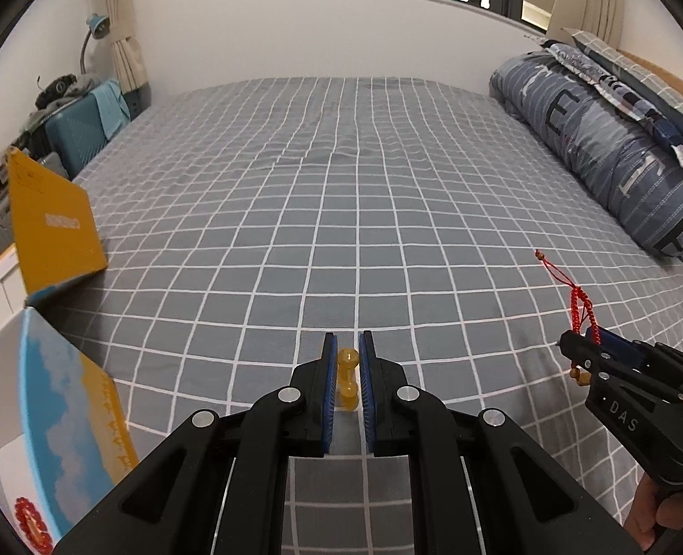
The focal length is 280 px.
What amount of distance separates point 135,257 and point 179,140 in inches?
18.59

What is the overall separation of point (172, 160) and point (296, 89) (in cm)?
48.7

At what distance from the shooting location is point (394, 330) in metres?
0.24

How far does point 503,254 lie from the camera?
1.006ft

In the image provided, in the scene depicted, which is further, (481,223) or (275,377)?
(481,223)

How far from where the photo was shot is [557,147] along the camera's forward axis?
56.5 cm

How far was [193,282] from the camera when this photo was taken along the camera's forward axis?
0.27m

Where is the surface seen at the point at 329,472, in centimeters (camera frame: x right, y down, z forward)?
(-0.8, 13.3, 15.5)

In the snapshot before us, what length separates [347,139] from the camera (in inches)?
21.44

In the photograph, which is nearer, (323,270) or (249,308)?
(249,308)

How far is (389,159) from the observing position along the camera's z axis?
1.597 feet

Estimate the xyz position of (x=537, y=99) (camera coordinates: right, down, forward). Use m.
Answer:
(0.603, -0.554, 0.562)

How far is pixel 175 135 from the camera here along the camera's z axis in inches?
23.74

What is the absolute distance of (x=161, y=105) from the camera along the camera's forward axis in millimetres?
748

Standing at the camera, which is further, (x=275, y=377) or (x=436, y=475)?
(x=275, y=377)

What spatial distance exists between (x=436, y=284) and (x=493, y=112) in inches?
33.09

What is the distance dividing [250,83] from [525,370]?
1.09 m
